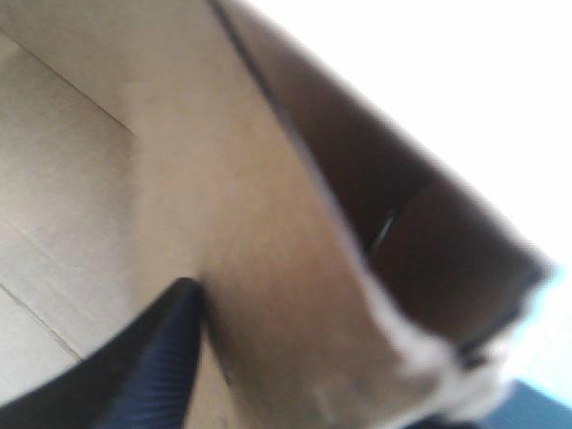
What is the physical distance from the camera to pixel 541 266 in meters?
0.264

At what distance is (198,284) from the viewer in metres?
0.116

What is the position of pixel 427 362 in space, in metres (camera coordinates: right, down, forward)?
(0.025, 0.026, 0.086)

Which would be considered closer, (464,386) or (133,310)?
(464,386)

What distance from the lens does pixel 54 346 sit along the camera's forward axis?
0.695ft

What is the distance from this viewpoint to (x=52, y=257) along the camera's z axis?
22.8 cm

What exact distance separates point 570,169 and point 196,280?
272mm

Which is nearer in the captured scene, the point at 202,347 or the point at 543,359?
the point at 202,347

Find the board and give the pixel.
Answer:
[266,219]

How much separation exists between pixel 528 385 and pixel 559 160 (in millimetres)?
144

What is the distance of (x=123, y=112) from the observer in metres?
0.253

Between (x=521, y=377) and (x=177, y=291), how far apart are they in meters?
0.200

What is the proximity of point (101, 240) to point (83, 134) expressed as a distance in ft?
0.213

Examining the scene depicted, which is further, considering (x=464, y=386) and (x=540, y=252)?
(x=540, y=252)

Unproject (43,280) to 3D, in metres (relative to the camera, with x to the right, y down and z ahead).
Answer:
(-0.113, 0.031, 0.223)

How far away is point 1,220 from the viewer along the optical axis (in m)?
0.232

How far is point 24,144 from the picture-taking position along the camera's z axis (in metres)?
0.251

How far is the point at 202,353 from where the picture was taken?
12.2 cm
